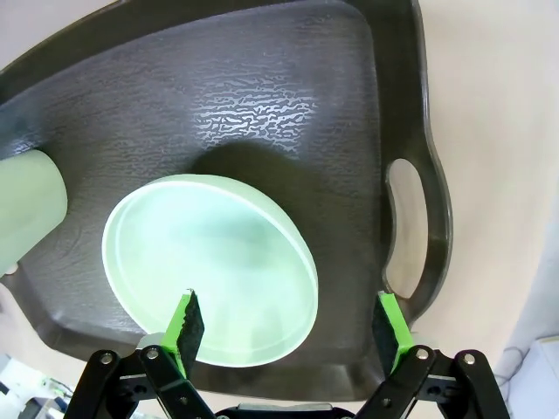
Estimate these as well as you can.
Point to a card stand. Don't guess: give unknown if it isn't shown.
unknown
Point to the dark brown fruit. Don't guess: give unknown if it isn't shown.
unknown
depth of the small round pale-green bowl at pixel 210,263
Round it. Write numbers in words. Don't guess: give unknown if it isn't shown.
Seven inches.
